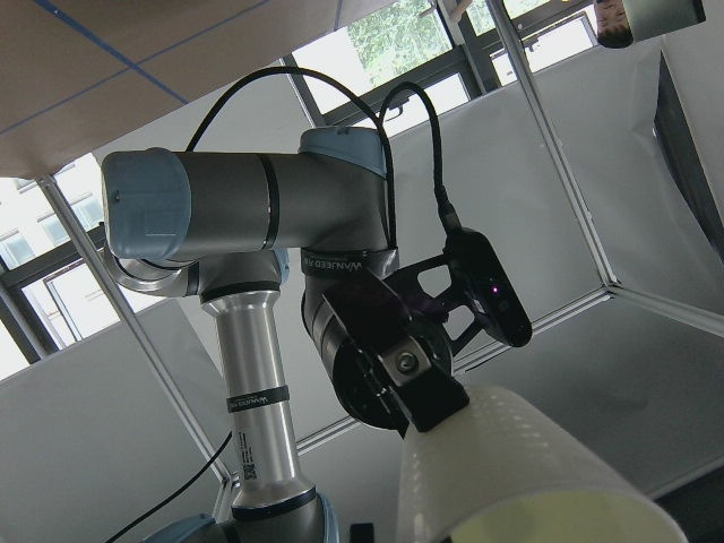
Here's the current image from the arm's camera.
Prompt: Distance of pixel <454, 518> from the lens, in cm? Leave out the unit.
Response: 14.1

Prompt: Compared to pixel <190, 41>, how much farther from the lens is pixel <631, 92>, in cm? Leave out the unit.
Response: 183.5

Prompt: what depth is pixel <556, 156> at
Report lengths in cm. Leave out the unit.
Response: 134.8

